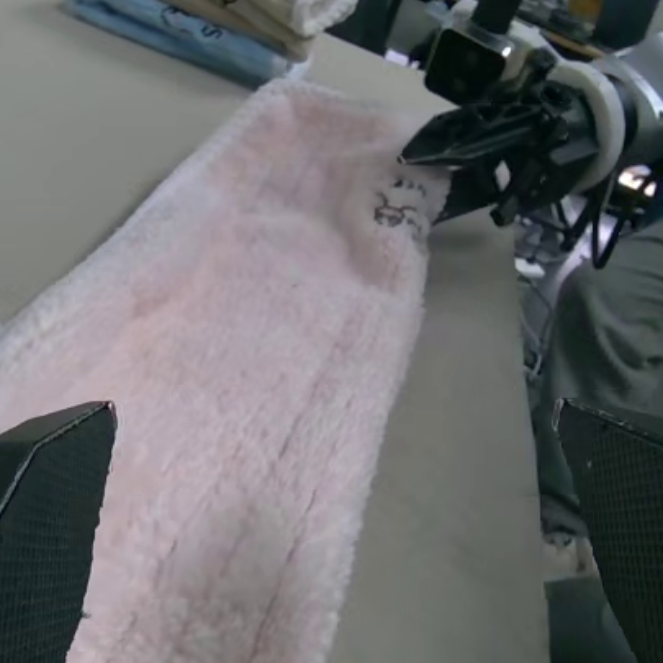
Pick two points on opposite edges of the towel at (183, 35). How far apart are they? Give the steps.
Physical size ≈ 3.0 cm
Endpoints: (174, 57), (192, 15)
Apparent size = √((192 − 174)² + (57 − 15)²) = 46 px
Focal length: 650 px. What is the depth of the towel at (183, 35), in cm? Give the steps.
Distance = focal length × physical size ÷ apparent size = 650 × 3.0 ÷ 46 = 42.4 cm
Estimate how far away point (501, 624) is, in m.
0.164
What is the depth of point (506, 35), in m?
0.335
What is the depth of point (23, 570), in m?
0.069
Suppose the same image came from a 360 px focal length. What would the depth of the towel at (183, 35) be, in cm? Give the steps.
Distance = focal length × physical size ÷ apparent size = 360 × 3.0 ÷ 46 = 23.5 cm
